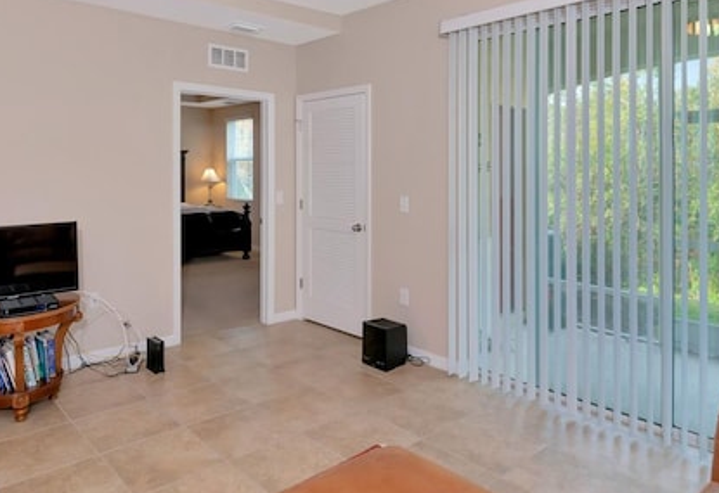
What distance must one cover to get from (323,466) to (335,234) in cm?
243

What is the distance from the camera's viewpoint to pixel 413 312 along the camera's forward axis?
4.20 meters

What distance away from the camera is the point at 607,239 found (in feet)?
10.0

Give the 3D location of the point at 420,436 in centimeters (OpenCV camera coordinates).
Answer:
(31, 98, 301)

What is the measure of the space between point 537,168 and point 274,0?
228 cm

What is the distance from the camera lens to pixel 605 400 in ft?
10.5

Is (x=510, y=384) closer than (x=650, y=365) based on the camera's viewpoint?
No

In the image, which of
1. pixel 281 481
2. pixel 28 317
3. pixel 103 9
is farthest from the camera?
pixel 103 9

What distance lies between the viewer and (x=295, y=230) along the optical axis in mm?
5191

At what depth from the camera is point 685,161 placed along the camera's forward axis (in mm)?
2757

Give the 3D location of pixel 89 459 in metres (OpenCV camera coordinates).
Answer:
(-1.29, 1.01, 2.73)

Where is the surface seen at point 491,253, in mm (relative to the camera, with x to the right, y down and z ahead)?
(830, 37, 3631)

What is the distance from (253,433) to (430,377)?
1318 millimetres

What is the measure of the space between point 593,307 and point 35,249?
3.31 meters

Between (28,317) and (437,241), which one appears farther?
(437,241)

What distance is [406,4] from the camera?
4.01 metres

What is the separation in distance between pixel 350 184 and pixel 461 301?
1.42 meters

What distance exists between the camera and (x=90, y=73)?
149 inches

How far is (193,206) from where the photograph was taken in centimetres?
920

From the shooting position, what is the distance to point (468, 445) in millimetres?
2925

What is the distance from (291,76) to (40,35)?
2.08 meters

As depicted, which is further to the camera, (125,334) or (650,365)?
(125,334)

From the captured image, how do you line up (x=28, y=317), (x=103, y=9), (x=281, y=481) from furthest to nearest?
(x=103, y=9) → (x=28, y=317) → (x=281, y=481)
